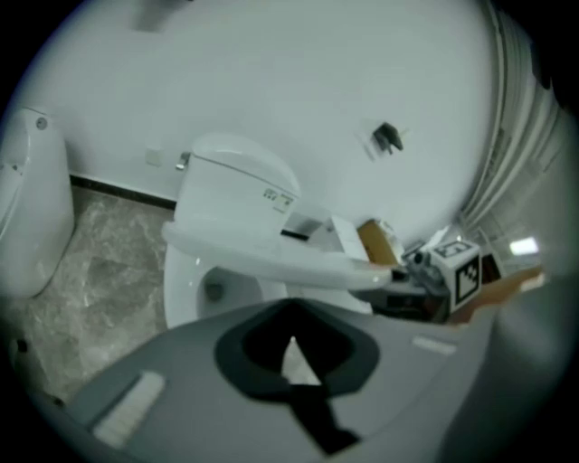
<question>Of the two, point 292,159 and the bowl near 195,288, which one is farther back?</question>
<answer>The more distant is point 292,159.</answer>
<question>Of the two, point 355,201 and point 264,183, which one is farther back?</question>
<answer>The more distant is point 355,201.</answer>
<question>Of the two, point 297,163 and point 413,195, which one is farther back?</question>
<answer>The more distant is point 413,195.</answer>
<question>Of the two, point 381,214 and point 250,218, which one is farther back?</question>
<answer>The more distant is point 381,214.</answer>
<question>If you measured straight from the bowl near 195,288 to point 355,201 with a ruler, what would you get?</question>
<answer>Roughly 114.8 cm.</answer>
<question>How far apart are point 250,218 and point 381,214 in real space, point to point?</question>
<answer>I get 141.5 cm.</answer>
